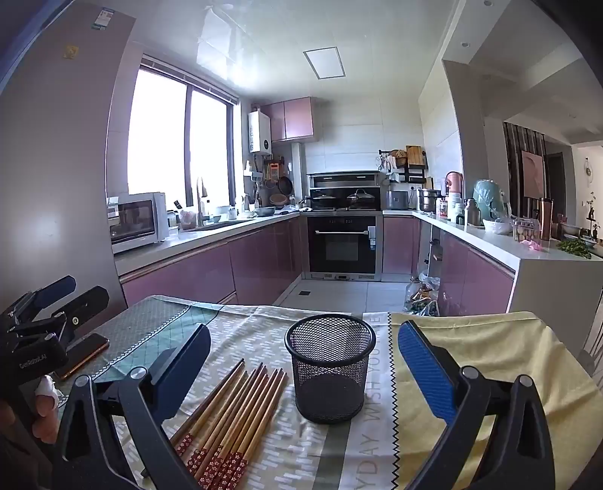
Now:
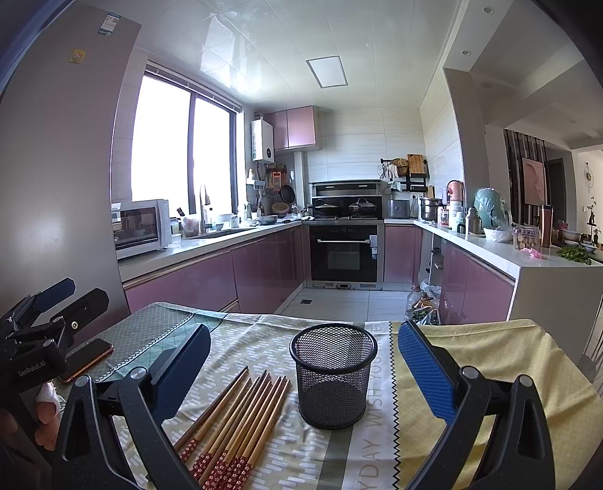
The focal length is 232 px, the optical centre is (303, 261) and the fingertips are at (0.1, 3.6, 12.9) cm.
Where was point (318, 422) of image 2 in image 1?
[315, 417]
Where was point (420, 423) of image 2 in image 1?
[419, 417]
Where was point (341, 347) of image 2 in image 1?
[338, 338]
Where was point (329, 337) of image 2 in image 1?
[326, 329]
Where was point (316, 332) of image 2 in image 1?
[313, 323]
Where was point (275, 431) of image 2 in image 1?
[271, 425]
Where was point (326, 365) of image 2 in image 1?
[323, 358]
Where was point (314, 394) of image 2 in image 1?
[311, 387]
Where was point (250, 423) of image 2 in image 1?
[245, 417]
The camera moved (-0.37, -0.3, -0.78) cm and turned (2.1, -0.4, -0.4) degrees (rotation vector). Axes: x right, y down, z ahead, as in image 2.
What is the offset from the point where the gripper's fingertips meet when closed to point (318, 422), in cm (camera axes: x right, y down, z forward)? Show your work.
Same point in image 1: (315, 417)
Lens distortion: too large to triangulate
Depth ≈ 21.0 cm
Right of the camera ≈ 1.7 cm
Down from the camera ≈ 17.8 cm
Offset = (right, down, depth) − fingertips = (1.7, 17.8, 21.0) − (0.1, 3.6, 12.9) = (1.6, 14.2, 8.1) cm
Would the fingertips close on that exact spot? no
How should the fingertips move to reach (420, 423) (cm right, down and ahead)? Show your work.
Same point in image 1: (419, 417)
Lens distortion: too large to triangulate
Depth ≈ 19.2 cm
Right of the camera ≈ 13.5 cm
Down from the camera ≈ 18.6 cm
Offset = (right, down, depth) − fingertips = (13.5, 18.6, 19.2) − (0.1, 3.6, 12.9) = (13.4, 15.0, 6.3) cm
Would the fingertips close on that exact spot? no
